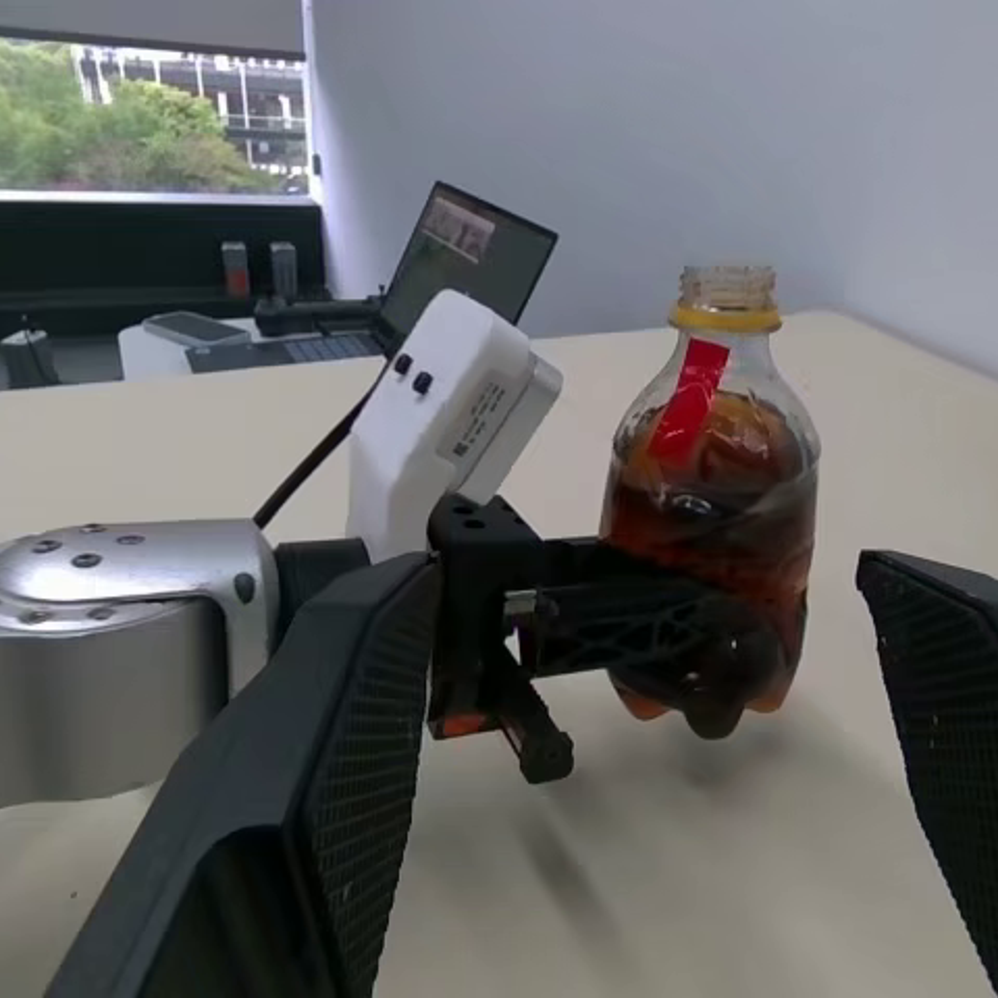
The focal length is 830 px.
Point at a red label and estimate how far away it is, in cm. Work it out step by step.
Position in the image: (687, 398)
Endpoints: (663, 467), (712, 343)
Size in the image = √((712 − 663)² + (467 − 343)²) = 133 px
True size ≈ 4.1 cm
Distance from the camera = focal length × true size / size in the image = 830 × 4.1 / 133 = 25.6 cm
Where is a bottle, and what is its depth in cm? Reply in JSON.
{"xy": [710, 533], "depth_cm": 24.4}
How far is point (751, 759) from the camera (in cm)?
32.0
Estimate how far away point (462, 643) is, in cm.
21.0
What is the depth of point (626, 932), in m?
0.25
